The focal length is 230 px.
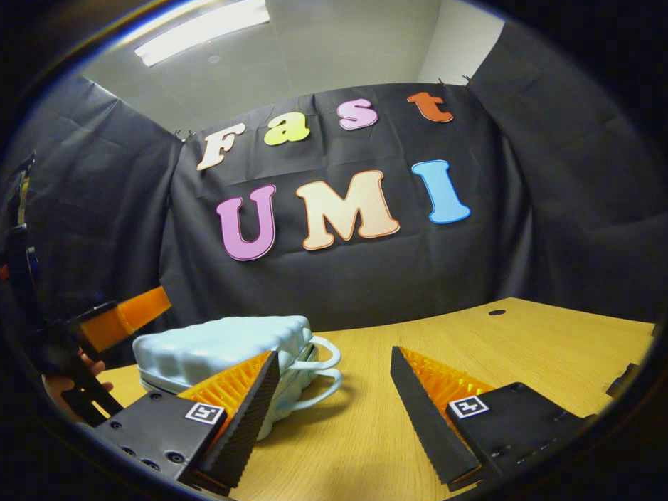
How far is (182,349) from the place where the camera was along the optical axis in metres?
0.202

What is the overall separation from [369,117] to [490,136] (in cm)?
68.0

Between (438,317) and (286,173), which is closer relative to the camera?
(438,317)

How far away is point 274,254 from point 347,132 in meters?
0.781

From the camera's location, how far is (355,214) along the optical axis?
917 millimetres

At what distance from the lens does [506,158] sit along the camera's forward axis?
838mm

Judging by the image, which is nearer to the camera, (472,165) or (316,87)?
(472,165)

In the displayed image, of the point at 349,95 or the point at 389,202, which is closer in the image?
the point at 389,202

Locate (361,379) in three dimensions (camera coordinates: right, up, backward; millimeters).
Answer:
(51, -274, -364)

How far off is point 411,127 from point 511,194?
624 millimetres

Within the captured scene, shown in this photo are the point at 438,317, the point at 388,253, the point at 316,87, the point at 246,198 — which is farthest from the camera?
the point at 316,87

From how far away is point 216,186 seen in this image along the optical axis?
104.6 cm

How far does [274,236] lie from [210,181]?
561mm

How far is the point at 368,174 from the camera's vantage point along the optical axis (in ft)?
3.127

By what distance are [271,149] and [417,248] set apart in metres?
0.898

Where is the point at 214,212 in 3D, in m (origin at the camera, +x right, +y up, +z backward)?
(-0.594, 0.219, -1.016)

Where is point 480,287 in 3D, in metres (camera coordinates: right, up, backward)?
(0.588, -0.165, -0.770)

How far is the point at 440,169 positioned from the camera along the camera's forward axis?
0.892m

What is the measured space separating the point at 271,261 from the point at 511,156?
135.3 centimetres

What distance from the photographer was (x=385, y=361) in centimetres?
43.7

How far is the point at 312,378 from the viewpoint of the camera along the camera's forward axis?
36.5cm

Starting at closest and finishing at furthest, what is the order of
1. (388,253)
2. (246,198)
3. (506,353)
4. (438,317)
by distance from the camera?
1. (506,353)
2. (438,317)
3. (388,253)
4. (246,198)

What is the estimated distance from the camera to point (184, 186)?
107.1cm
